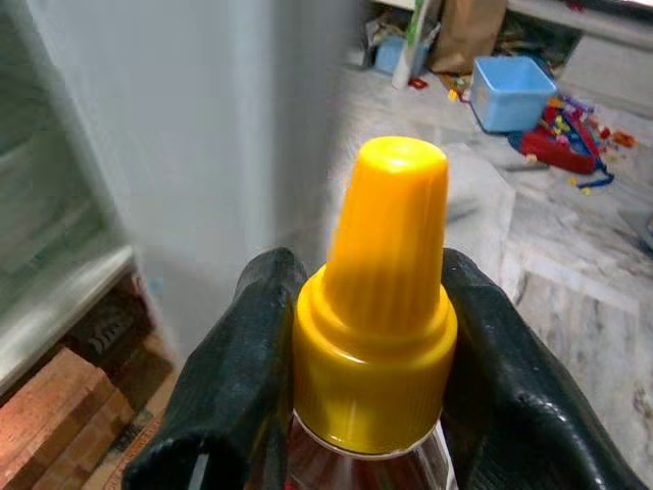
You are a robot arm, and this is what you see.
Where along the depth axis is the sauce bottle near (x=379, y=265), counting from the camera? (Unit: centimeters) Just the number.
6.0

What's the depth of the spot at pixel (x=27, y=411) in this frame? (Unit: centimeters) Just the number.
59.7

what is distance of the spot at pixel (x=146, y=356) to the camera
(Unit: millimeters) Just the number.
871

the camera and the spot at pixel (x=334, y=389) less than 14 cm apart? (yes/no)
Yes

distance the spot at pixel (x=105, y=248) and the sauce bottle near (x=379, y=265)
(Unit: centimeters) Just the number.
80.7

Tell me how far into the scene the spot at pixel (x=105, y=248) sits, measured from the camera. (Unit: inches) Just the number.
29.7

